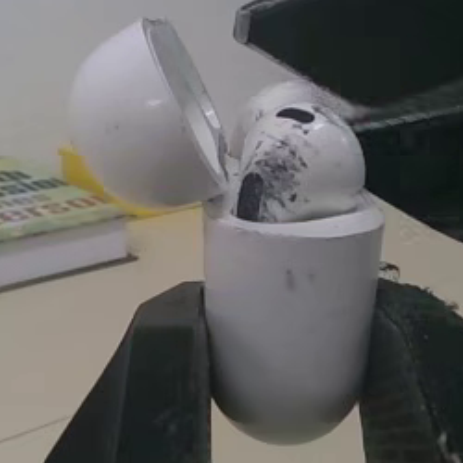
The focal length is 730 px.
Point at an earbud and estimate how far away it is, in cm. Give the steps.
Location: (302, 169)
Endpoints: (239, 162), (363, 162)
Size in pixels = 363 - 239 = 124 px
True size ~ 1.3 cm
Depth = focal length * true size / size in pixels = 730 * 1.3 / 124 = 7.7 cm
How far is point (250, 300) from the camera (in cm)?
7.8
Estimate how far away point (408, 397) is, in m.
0.07
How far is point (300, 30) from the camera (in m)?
0.12
